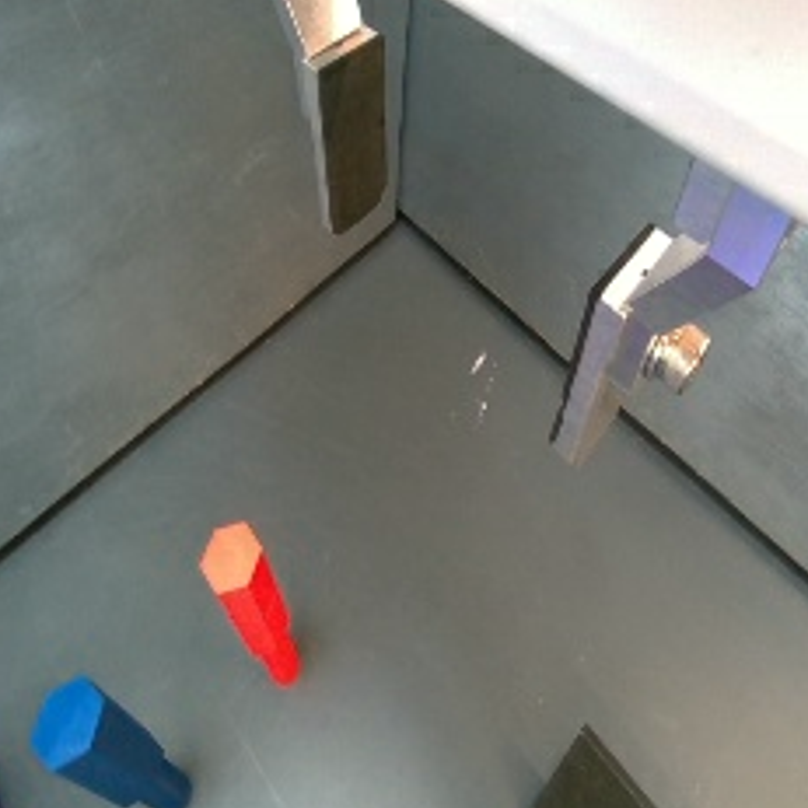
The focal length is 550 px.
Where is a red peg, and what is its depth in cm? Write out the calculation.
Location: (236, 564)
Edge pixels: (233, 617), (280, 594)
Size in the image = √((280 - 233)² + (617 - 594)²) = 52 px
Physical size ≈ 2.1 cm
Distance from the camera = focal length × physical size / size in the image = 550 × 2.1 / 52 = 22.2 cm
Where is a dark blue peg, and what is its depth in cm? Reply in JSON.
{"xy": [82, 736], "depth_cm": 17.6}
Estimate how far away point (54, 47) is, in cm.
31.0
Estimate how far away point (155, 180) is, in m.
0.340
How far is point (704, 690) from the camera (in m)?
0.279
